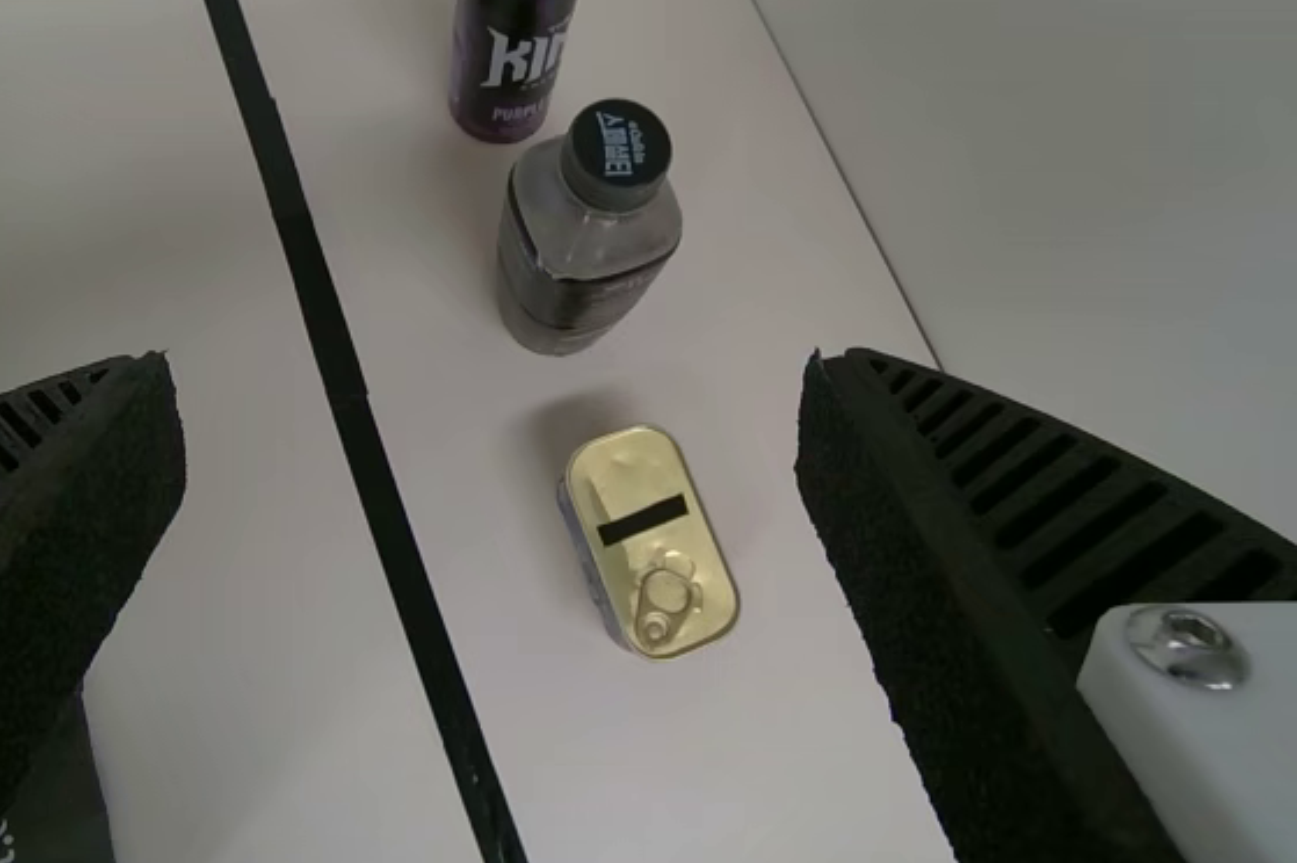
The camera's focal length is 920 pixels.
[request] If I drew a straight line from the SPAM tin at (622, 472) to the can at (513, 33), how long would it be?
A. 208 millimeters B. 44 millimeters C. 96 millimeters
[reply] A
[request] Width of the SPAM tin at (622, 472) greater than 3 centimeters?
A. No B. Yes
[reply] B
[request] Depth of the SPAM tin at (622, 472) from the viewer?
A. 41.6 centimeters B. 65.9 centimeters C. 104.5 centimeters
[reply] A
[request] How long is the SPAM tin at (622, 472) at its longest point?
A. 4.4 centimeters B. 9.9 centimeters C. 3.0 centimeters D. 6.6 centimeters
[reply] B
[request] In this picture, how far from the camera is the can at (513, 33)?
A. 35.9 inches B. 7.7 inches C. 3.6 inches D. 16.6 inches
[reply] D
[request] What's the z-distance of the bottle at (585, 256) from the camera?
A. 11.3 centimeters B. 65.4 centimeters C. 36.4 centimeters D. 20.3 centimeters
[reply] C
